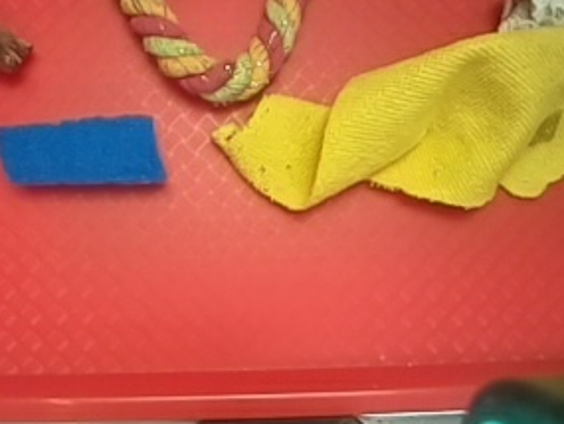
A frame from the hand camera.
Query: Need depth of the crumpled yellow cloth at (x=470, y=117) from the camera. I need it in centimeters. Number only.
Result: 29
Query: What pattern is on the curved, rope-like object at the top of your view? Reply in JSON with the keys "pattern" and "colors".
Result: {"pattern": "twisted spiral stripes", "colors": ["red", "yellow", "green"]}
Query: Find the depth of the red tray at (x=218, y=337). I need it in centimeters. Number only.
Result: 28
Query: The red tray at (x=218, y=337) and the crumpled yellow cloth at (x=470, y=117): distance? I need it in centimeters. Number only.
Result: 14
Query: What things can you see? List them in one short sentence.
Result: I see a blue rectangular piece, a yellow cloth, a twisted multicolored rope-like loop, a brown object at the left edge and a whitish object at the top right, all on a red tray, plus a blurry dark green shape at the bottom right.
Query: Give the 3D distance separating pixel (x=226, y=389) and pixel (x=80, y=288). I need it in centimeters. Number only.
Result: 8
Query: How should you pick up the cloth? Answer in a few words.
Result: Pinch a raised fold and lift.
